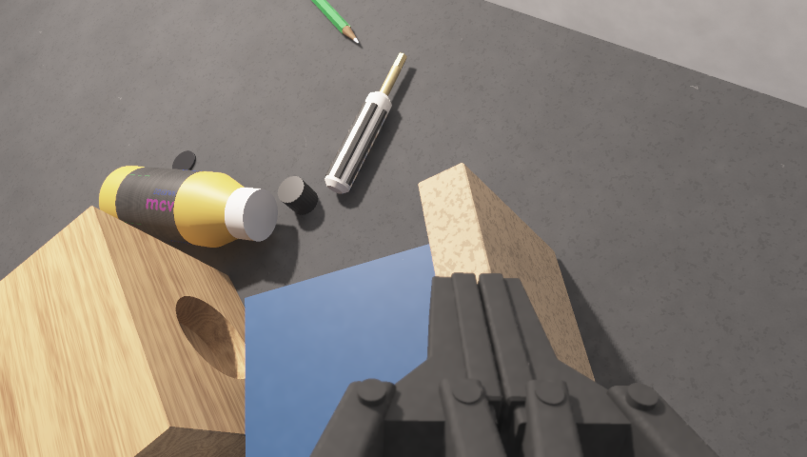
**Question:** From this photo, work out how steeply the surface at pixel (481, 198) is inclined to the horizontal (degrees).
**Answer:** 78 degrees.

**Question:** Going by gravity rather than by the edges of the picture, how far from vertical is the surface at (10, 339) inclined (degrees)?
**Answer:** 90 degrees.

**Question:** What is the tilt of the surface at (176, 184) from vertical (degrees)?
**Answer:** 77 degrees.

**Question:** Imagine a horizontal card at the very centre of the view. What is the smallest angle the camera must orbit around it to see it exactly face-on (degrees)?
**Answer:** 32 degrees.

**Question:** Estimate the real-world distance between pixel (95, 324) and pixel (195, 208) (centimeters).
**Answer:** 10 centimeters.

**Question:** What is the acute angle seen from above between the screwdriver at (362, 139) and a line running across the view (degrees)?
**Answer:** 64 degrees.

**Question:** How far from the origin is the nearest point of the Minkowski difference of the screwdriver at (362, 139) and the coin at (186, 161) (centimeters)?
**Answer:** 12 centimeters.

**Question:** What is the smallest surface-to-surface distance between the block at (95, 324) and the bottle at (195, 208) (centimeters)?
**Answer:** 1 centimeter.

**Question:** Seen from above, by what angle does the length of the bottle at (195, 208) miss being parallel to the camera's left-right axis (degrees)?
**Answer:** 15 degrees.

